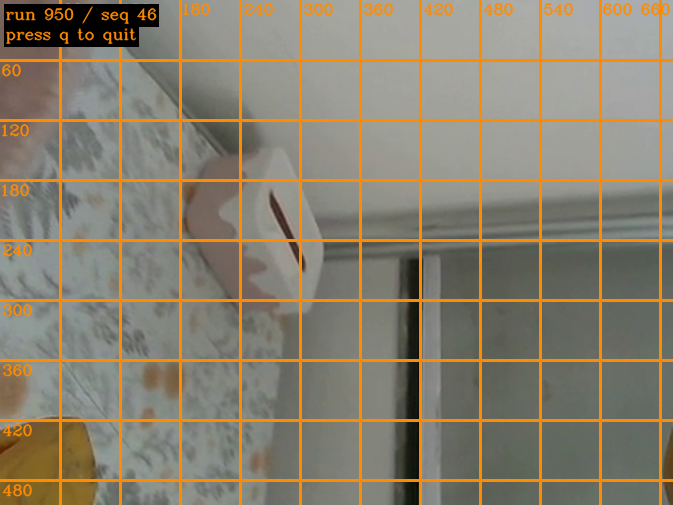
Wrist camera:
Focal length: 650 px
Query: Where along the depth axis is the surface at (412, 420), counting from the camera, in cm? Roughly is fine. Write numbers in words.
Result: ninety-seven centimetres
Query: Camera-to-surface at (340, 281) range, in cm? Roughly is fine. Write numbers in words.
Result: one hundred nine centimetres
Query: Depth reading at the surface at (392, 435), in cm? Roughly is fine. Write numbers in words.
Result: ninety-seven centimetres
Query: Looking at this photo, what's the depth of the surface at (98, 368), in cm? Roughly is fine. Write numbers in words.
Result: fifty-seven centimetres
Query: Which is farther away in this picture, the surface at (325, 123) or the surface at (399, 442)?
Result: the surface at (399, 442)
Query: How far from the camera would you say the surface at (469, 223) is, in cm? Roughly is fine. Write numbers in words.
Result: ninety-nine centimetres
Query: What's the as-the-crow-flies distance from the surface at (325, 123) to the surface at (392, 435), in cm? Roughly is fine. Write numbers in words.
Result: forty-seven centimetres
